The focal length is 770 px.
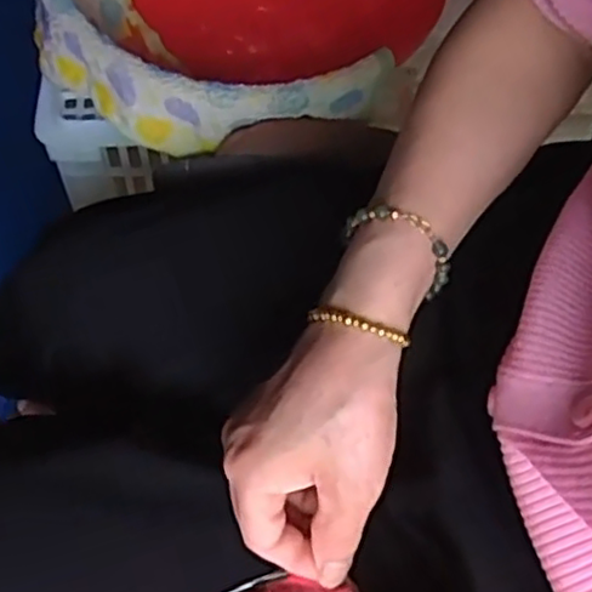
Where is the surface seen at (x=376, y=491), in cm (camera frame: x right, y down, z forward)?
(3.2, 7.9, 32.9)

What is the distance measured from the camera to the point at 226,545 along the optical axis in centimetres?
36.8

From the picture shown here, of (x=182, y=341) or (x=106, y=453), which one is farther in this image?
(x=182, y=341)

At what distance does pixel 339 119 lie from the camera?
0.571 m

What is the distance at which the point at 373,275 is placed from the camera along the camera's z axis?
0.330 metres

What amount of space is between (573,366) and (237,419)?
14.1 centimetres

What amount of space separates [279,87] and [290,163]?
0.179 ft

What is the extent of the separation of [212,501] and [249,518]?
4.4cm

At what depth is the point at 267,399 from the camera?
0.336 metres

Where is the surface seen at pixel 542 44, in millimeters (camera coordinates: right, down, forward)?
(112, -115, 347)

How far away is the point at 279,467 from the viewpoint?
12.89 inches

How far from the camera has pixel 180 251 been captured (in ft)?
1.559

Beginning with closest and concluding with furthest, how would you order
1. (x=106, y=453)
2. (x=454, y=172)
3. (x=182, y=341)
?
(x=454, y=172) → (x=106, y=453) → (x=182, y=341)

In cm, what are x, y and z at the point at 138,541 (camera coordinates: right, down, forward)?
(-7.4, 11.2, 36.8)

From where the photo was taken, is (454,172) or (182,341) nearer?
(454,172)

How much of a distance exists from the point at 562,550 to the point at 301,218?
0.256 m

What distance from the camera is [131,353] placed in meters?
0.453

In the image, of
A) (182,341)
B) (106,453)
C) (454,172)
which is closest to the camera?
(454,172)

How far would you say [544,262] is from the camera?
0.326m

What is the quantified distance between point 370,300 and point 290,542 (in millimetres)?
115

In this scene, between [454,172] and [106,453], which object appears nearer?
[454,172]

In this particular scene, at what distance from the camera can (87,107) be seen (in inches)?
26.72

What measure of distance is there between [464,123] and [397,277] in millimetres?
78
